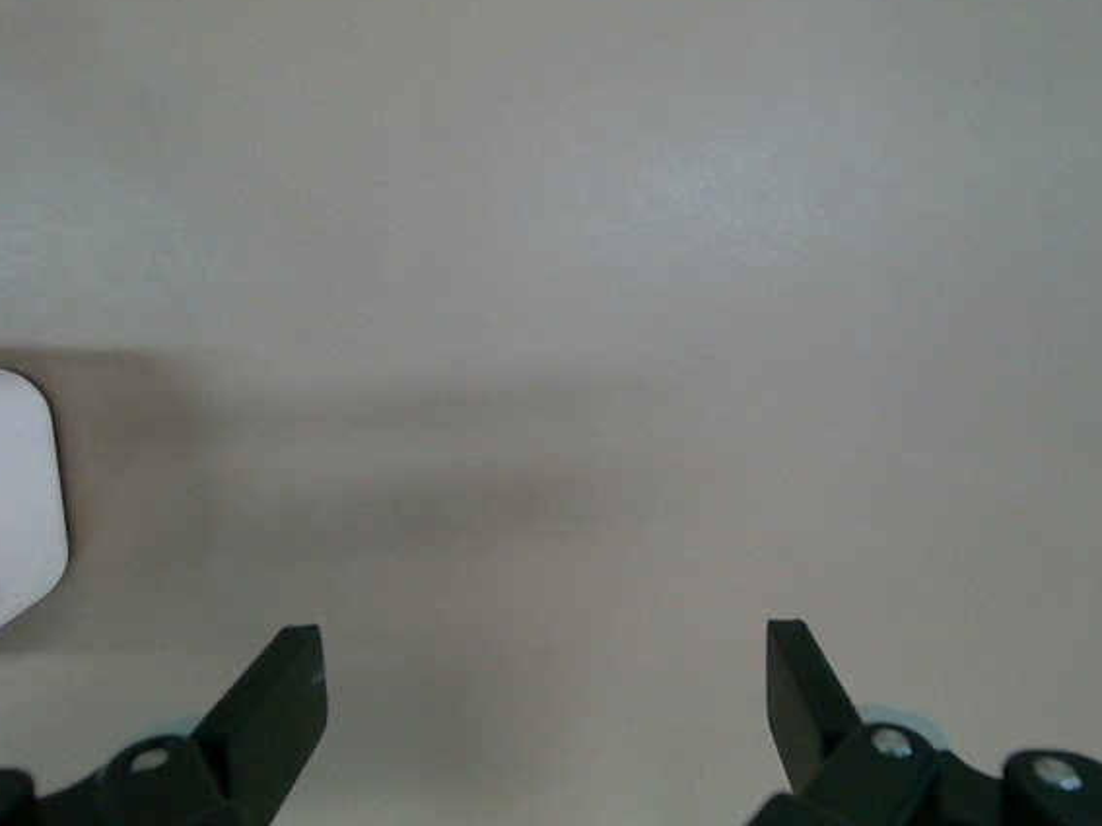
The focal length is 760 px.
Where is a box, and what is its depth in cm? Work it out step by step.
Pixel: (8, 506)
Opposite edges: (19, 376), (19, 615)
Span in the image = 615 - 376 = 239 px
Actual span ≈ 18.2 cm
Depth = focal length · actual span / span in the image = 760 · 18.2 / 239 = 57.9 cm
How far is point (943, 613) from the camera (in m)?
0.63
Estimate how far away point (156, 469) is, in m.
0.61
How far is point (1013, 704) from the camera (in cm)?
63.7
